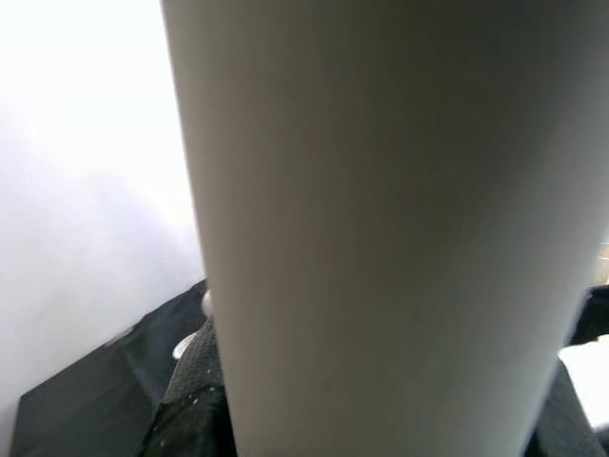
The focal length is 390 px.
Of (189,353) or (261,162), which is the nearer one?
(261,162)

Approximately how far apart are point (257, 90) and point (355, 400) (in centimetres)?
4.7

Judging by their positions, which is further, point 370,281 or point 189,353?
point 189,353

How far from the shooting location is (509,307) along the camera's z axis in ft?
0.179

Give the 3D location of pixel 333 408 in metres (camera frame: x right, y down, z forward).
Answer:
(0.003, 0.028, 0.060)

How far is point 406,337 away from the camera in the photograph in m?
0.054

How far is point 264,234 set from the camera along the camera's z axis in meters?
0.054

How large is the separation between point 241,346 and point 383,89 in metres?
0.045

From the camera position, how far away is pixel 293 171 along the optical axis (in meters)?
0.049

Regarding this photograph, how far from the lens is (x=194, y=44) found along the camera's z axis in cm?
5.0

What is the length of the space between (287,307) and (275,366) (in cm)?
1.1

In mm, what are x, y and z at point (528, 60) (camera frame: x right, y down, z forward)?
(24, -18, 42)

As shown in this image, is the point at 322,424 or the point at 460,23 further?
the point at 322,424

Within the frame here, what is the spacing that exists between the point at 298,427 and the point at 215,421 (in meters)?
0.014

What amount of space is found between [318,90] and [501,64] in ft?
0.067

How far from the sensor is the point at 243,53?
47 mm

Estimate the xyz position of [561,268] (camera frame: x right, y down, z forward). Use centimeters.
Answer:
(3.6, 0.6, 5.5)

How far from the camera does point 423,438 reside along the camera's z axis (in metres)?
0.061

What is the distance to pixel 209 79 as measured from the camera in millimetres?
51

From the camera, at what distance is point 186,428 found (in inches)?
2.43
